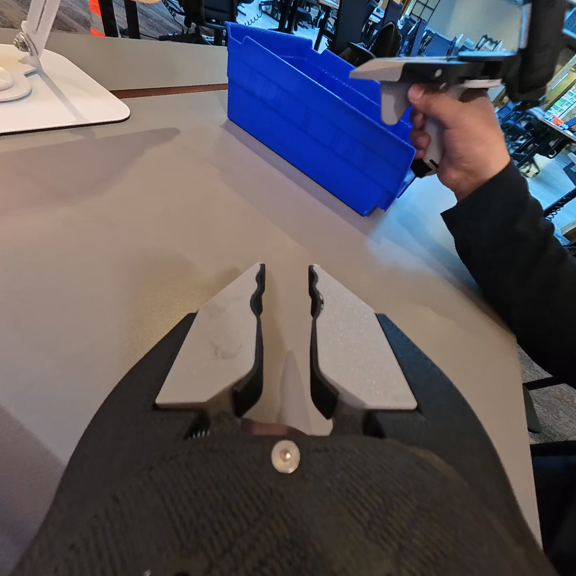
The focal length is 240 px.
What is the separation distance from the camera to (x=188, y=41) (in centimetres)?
235.8

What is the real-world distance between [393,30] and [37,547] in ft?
8.142

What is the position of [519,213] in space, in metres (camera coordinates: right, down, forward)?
(0.253, -0.082, 0.264)

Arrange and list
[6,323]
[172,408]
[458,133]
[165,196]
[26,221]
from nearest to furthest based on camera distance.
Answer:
[172,408]
[6,323]
[26,221]
[165,196]
[458,133]

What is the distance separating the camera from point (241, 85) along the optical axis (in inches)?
12.92

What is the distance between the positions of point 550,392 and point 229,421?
2164mm

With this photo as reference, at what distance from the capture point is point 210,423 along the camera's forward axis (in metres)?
0.065

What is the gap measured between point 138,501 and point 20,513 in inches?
4.88

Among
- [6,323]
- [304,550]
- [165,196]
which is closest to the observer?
[304,550]

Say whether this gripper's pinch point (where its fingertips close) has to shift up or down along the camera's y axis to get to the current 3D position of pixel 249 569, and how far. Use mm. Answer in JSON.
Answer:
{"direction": "down", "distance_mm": 58}

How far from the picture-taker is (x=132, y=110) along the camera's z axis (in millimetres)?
304

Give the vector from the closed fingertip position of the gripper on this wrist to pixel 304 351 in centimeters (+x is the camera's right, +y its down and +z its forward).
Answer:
(1.4, 6.6, 4.2)

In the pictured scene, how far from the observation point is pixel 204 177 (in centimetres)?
27.7

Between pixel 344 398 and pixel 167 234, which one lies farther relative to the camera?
pixel 167 234

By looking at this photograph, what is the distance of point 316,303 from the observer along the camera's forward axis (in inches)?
4.20

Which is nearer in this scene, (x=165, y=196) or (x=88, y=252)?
(x=88, y=252)

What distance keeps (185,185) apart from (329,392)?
0.869ft

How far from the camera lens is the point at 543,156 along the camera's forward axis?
488.7cm

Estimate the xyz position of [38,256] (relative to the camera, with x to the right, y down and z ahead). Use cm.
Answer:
(-17.3, -2.2, 16.8)

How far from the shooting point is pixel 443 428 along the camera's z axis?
0.191 ft

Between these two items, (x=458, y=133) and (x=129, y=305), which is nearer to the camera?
(x=129, y=305)

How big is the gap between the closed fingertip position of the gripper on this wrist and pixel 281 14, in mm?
4704

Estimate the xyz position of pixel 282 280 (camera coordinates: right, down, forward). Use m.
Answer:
(-0.005, -0.008, 0.229)

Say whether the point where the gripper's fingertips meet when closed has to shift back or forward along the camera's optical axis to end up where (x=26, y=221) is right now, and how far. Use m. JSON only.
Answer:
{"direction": "forward", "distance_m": 0.027}

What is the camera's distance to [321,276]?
11.8 cm

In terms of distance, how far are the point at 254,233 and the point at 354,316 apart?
185 mm

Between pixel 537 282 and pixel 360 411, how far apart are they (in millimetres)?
336
